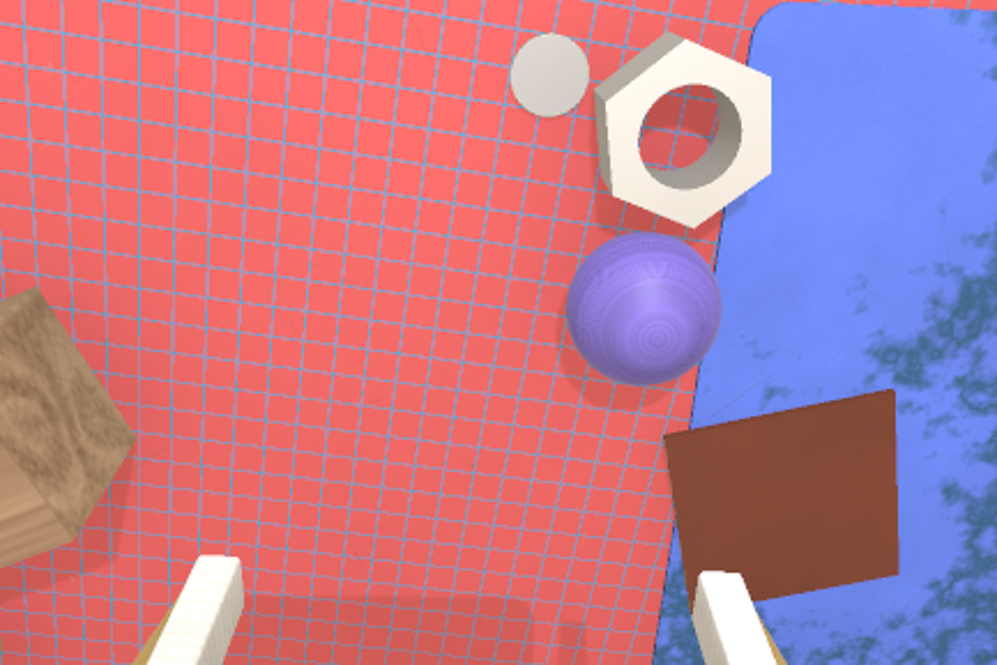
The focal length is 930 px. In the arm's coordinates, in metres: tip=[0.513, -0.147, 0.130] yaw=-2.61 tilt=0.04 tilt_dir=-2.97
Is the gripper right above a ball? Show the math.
Ball: pixel (643, 309)
Going straight down, the gripper lands at: (461, 275)
Offset right in the picture: about 0.043 m
Offset up in the picture: about 0.006 m (as if seen from straight overhead; perspective puts the point's pixel below the landing spot)
Picture right, in the arm's axes = (cos(yaw), sin(yaw)) = (cos(-2.61), sin(-2.61)) = (-0.862, -0.507)
Picture up, in the arm's axes = (-sin(yaw), cos(yaw)) = (0.507, -0.862)
Move = offset right * picture right + offset up * picture up = 0.043 * (-0.862, -0.507) + 0.006 * (0.507, -0.862) = (-0.034, -0.027) m
Target = tip + move = (0.513, -0.147) + (-0.034, -0.027) = (0.479, -0.174) m
Length of the move = sqrt((-0.034)^2 + (-0.027)^2) = 0.043 m
Lined up (within 0.02 m)? 0.043 >= 0.02, so no
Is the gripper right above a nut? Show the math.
Nut: pixel (717, 164)
Going straight down, the gripper lands at: (461, 275)
Offset right in the picture: about 0.063 m
Offset up in the picture: about 0.036 m
Picture right, in the arm's axes = (cos(yaw), sin(yaw)) = (cos(-2.61), sin(-2.61)) = (-0.862, -0.507)
Picture up, in the arm's axes = (-sin(yaw), cos(yaw)) = (0.507, -0.862)
Move = offset right * picture right + offset up * picture up = 0.063 * (-0.862, -0.507) + 0.036 * (0.507, -0.862) = (-0.036, -0.063) m
Target = tip + move = (0.513, -0.147) + (-0.036, -0.063) = (0.477, -0.210) m
Length of the move = sqrt((-0.036)^2 + (-0.063)^2) = 0.073 m
Lined up (within 0.02 m)? 0.073 >= 0.02, so no
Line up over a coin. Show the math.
Coin: pixel (549, 74)
Going straight down, the gripper lands at: (461, 275)
Offset right in the picture: about 0.020 m
Offset up in the picture: about 0.054 m
Picture right, in the arm's axes = (cos(yaw), sin(yaw)) = (cos(-2.61), sin(-2.61)) = (-0.862, -0.507)
Picture up, in the arm's axes = (-sin(yaw), cos(yaw)) = (0.507, -0.862)
Move = offset right * picture right + offset up * picture up = 0.020 * (-0.862, -0.507) + 0.054 * (0.507, -0.862) = (0.010, -0.057) m
Target = tip + move = (0.513, -0.147) + (0.010, -0.057) = (0.523, -0.204) m
Length of the move = sqrt(0.010^2 + (-0.057)^2) = 0.058 m
Lined up to begin with (within 0.02 m)? 0.058 >= 0.02, so no
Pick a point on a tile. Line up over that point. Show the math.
Tile: pixel (790, 498)
Going straight down, the gripper lands at: (461, 275)
Offset right in the picture: about 0.104 m
Offset up in the picture: about -0.068 m
Picture right, in the arm's axes = (cos(yaw), sin(yaw)) = (cos(-2.61), sin(-2.61)) = (-0.862, -0.507)
Picture up, in the arm's axes = (-sin(yaw), cos(yaw)) = (0.507, -0.862)
Move = offset right * picture right + offset up * picture up = 0.104 * (-0.862, -0.507) + (-0.068) * (0.507, -0.862) = (-0.124, 0.006) m
Target = tip + move = (0.513, -0.147) + (-0.124, 0.006) = (0.389, -0.141) m
Length of the move = sqrt((-0.124)^2 + 0.006^2) = 0.124 m
Lined up to begin with (within 0.02 m)? 0.124 >= 0.02, so no
